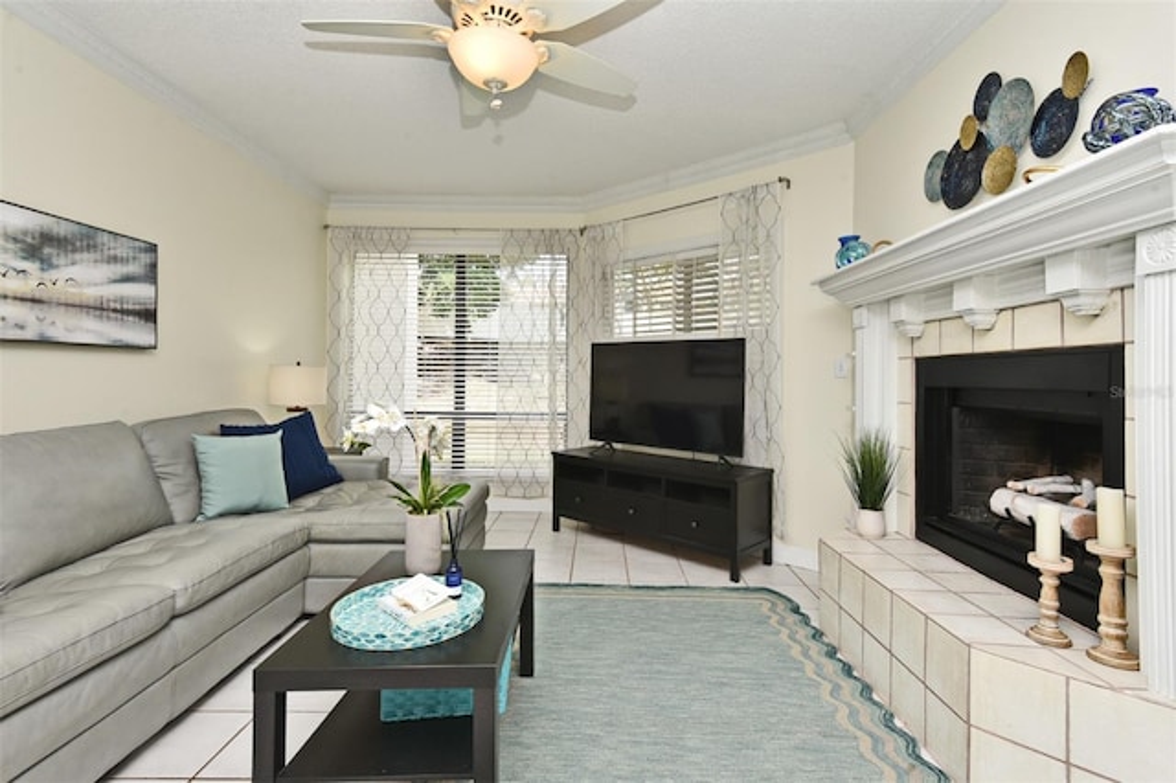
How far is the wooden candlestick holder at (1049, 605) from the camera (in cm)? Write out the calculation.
Edge pixels: (1058, 557), (1057, 648)
Physical span ≈ 24.8 cm
Apparent span = √((1058 - 1057)² + (648 - 557)²) = 91 px
Focal length ≈ 600 px
Depth = focal length · physical span / apparent span = 600 · 24.8 / 91 = 163.5 cm
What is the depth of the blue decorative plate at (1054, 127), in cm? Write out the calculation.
Edge pixels: (1075, 97), (1040, 158)
Physical span ≈ 22.5 cm
Apparent span = √((1075 - 1040)² + (158 - 97)²) = 70 px
Depth = focal length · physical span / apparent span = 600 · 22.5 / 70 = 192.9 cm
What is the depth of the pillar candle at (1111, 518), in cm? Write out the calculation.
Edge pixels: (1110, 487), (1112, 549)
Physical span ≈ 15.5 cm
Apparent span = √((1112 - 1110)² + (549 - 487)²) = 62 px
Depth = focal length · physical span / apparent span = 600 · 15.5 / 62 = 150.0 cm
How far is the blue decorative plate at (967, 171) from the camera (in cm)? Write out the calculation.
Edge pixels: (979, 132), (958, 209)
Physical span ≈ 31.5 cm
Apparent span = √((979 - 958)² + (209 - 132)²) = 80 px
Depth = focal length · physical span / apparent span = 600 · 31.5 / 80 = 236.2 cm
